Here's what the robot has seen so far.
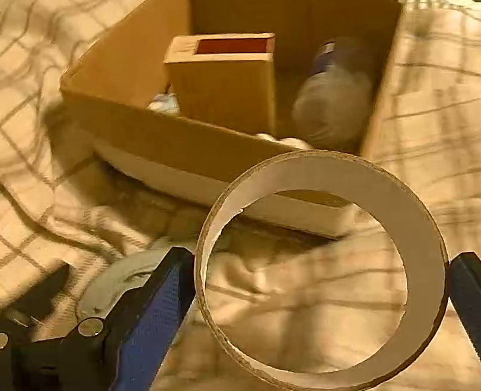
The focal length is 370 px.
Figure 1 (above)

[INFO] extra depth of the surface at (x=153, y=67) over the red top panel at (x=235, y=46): 9.7 cm
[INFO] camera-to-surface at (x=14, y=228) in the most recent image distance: 23.4 cm
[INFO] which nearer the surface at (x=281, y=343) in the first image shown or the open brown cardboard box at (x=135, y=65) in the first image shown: the surface at (x=281, y=343) in the first image shown
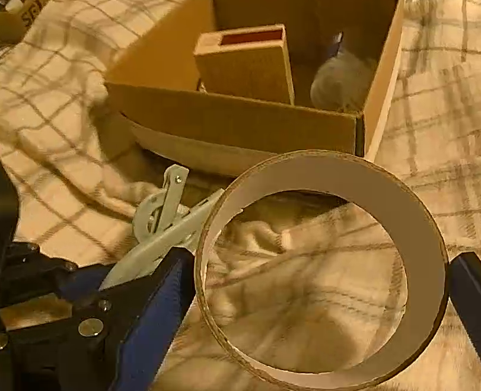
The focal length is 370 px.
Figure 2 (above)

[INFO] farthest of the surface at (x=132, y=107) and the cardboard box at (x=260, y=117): the surface at (x=132, y=107)
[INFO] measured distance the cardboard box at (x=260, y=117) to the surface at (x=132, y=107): 12.1 cm
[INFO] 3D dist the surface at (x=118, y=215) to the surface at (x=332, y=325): 20.3 cm
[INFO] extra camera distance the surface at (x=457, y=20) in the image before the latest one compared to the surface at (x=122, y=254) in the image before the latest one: 7.1 cm
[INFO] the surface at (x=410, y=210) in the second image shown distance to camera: 11.7 cm
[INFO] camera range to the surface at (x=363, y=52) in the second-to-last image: 29.6 cm
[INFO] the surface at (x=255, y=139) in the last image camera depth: 25.3 cm
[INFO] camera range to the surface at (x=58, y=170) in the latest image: 29.0 cm
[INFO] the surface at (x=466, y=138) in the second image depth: 25.5 cm
